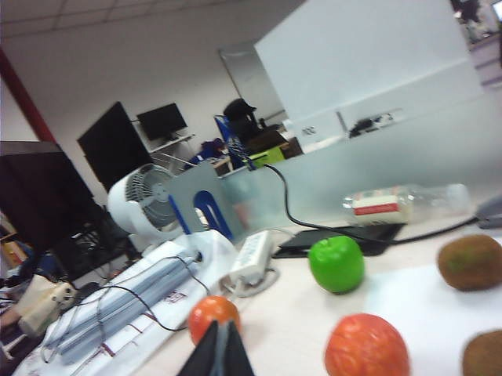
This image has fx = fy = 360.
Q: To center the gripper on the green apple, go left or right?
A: right
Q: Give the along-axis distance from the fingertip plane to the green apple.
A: about 30.9 cm
